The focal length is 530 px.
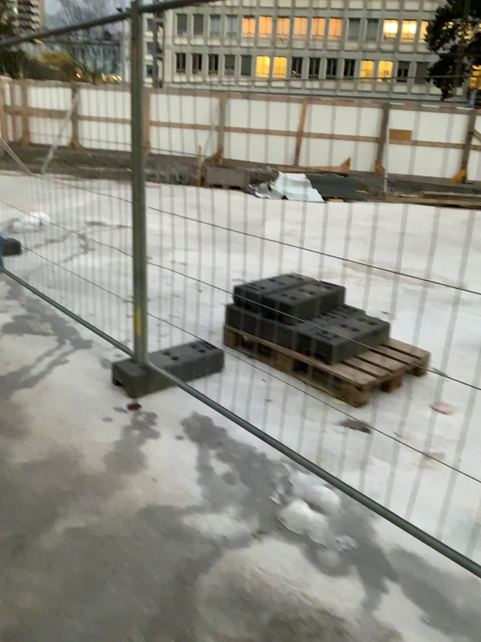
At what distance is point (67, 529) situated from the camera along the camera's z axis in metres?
1.99

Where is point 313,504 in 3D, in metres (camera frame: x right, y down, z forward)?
(0.30, 0.78, 2.19)

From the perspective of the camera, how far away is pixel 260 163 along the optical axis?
7.08 feet

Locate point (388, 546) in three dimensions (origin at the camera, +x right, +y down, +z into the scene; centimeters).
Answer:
(56, 87, 199)

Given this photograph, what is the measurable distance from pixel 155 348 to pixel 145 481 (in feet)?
4.19

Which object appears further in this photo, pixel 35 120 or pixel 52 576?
pixel 35 120

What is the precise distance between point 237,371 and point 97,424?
974 millimetres

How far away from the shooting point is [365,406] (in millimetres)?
3049

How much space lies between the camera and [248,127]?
83.3 inches

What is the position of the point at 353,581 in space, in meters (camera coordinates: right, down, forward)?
(0.39, 0.92, 1.82)

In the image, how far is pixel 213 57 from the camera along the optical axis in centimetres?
214

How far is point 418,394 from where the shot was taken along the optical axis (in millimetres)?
3262

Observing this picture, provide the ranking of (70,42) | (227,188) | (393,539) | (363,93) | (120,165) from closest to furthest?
(363,93), (393,539), (227,188), (120,165), (70,42)

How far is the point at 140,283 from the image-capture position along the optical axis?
9.41 ft

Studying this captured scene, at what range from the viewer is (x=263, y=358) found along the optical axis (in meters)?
3.45

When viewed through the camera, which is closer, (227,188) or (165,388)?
(227,188)

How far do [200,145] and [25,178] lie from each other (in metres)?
2.04

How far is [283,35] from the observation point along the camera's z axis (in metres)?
1.89

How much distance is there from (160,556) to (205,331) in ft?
6.85

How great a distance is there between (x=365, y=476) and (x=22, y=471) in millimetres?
1520

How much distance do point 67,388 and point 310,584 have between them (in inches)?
70.9

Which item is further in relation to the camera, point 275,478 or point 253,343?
point 253,343

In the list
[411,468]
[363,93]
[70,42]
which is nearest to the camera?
[363,93]
